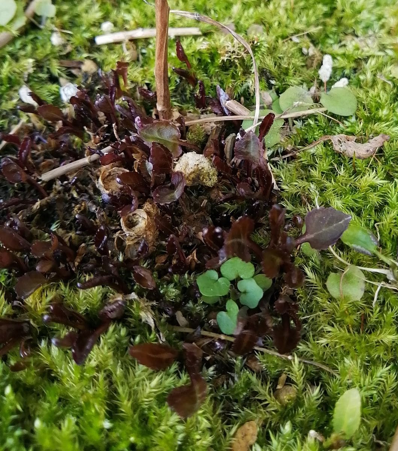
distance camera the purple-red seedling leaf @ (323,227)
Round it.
14 cm
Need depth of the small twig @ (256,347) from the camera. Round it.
14 cm
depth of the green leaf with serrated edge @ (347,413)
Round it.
13 cm
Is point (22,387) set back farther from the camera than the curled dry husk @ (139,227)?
Nope
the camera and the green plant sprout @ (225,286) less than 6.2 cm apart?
Nope
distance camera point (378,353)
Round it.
14 cm
